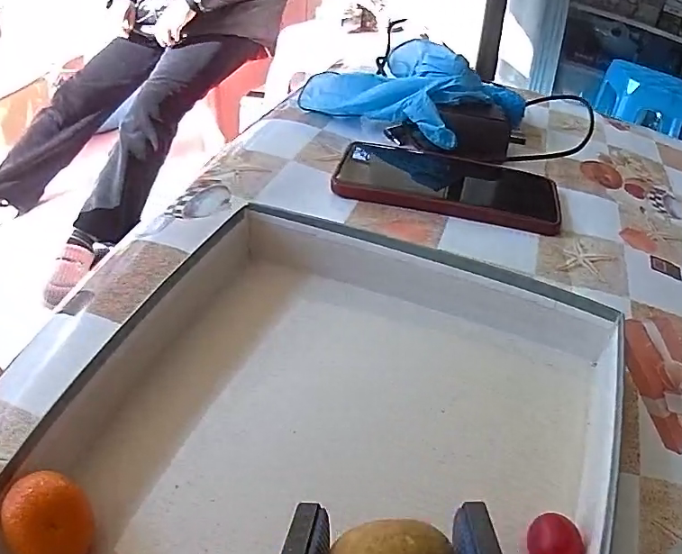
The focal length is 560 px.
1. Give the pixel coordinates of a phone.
(448, 187)
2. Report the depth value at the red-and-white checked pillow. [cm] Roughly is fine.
I can't tell, because I don't see any red-and-white checked pillow.
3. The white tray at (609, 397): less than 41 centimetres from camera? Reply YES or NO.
YES.
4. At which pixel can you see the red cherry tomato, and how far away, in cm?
(555, 540), 17 centimetres
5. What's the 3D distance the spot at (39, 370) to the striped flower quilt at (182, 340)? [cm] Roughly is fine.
I'd need a view that shows the striped flower quilt, and this one doesn't.
